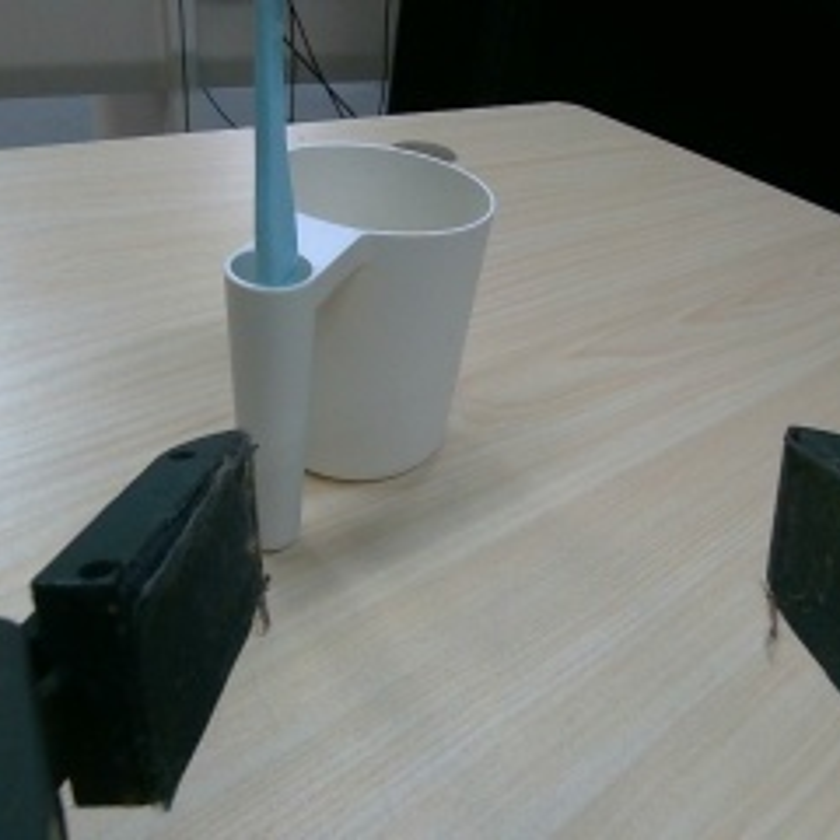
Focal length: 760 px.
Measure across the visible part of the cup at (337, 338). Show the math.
Real size ≈ 13.9 cm
Edges: (294, 536), (379, 146)
Size in the image = √((379 − 294)² + (536 − 146)²) = 399 px
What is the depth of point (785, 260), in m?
0.51
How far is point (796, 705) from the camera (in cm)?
22.6
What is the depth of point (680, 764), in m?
0.20
